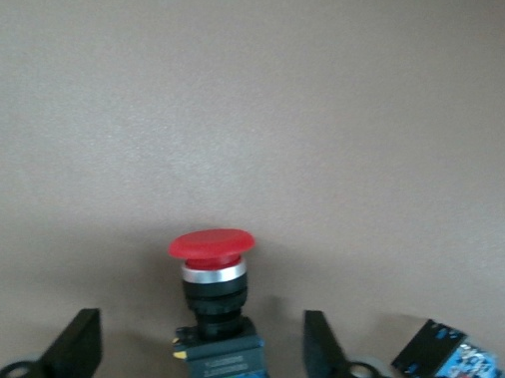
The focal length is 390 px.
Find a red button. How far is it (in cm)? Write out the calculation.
Pixel: (207, 248)
Edge pixels: (169, 252), (251, 247)
Span in the image = √((251 − 169)² + (252 − 247)²) = 82 px
Actual span ≈ 3.5 cm
Distance = focal length × actual span ÷ span in the image = 390 × 3.5 ÷ 82 = 16.6 cm
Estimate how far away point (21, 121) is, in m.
0.187
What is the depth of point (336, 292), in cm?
19.6
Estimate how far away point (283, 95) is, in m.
0.200
